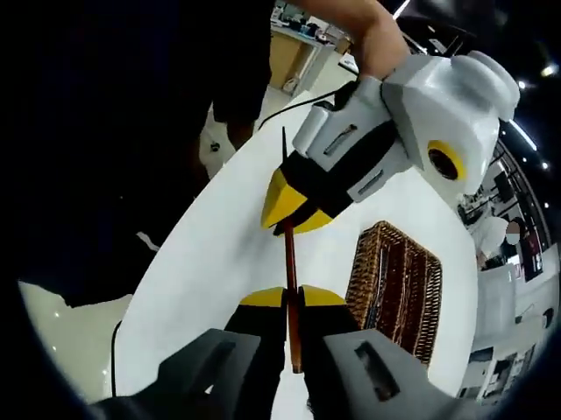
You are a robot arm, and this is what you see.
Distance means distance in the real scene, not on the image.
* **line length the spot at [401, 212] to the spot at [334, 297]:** 0.418 meters.
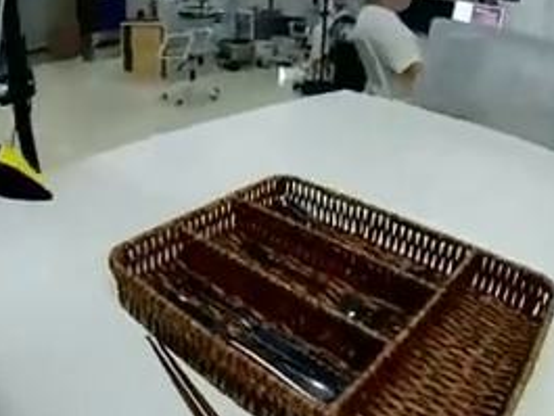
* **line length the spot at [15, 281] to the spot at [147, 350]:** 0.202 meters.
